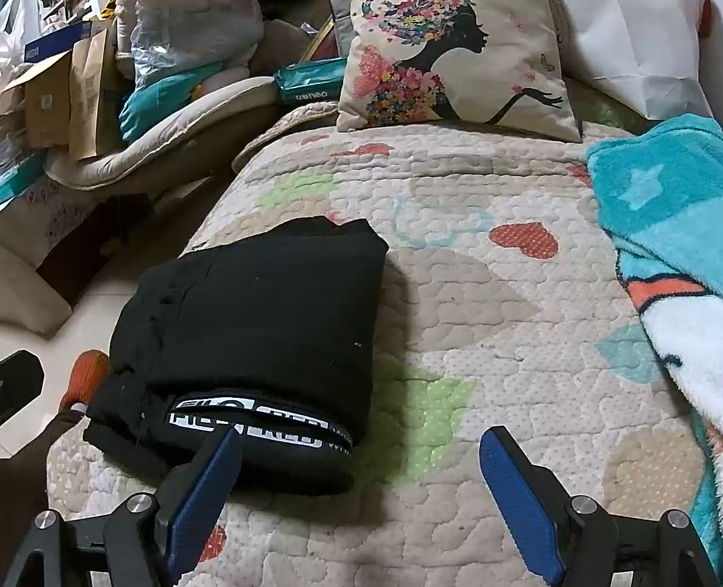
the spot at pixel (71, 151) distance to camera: 65cm.
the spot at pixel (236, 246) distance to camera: 26cm.
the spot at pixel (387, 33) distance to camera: 47cm.
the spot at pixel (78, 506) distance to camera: 16cm.
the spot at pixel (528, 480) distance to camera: 8cm.
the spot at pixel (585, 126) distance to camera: 47cm.
